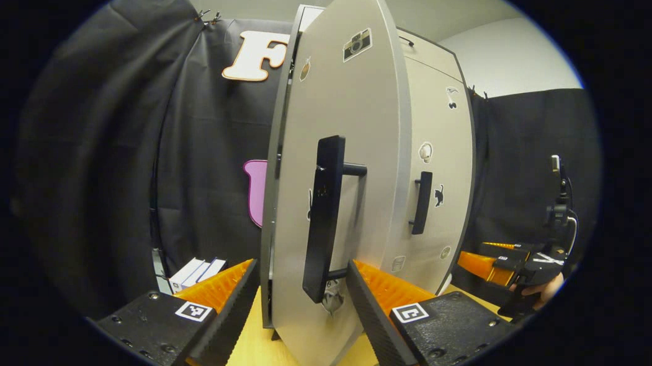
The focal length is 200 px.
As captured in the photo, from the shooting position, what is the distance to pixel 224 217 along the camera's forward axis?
23.97 inches

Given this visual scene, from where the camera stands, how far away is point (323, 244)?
0.142 m

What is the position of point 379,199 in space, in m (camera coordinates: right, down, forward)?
(0.038, 0.013, 0.137)

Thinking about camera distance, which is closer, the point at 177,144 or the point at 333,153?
the point at 333,153

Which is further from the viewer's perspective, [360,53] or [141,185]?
[141,185]

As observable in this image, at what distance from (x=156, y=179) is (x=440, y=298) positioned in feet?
2.357

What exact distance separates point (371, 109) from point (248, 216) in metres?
0.608

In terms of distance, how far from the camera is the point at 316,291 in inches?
5.52

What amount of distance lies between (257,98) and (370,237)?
2.137 ft

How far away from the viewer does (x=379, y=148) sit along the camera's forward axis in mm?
139

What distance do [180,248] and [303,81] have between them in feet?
2.281

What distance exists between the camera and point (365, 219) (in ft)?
0.485

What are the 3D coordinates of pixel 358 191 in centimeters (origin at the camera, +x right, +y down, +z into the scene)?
(2.6, 0.7, 15.9)

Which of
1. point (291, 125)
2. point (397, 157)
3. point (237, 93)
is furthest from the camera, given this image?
point (237, 93)

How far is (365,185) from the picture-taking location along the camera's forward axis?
0.497 ft

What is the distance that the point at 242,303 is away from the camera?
9.1 cm

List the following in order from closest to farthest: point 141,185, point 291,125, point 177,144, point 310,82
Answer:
point 310,82 < point 291,125 < point 141,185 < point 177,144

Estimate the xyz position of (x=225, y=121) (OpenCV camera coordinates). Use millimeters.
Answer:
(-335, -237, 576)

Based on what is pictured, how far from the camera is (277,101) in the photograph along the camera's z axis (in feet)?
1.078

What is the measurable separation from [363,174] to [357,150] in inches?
1.06

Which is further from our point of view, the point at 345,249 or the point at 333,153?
the point at 345,249

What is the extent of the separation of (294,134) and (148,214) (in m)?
0.553

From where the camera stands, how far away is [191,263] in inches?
16.34
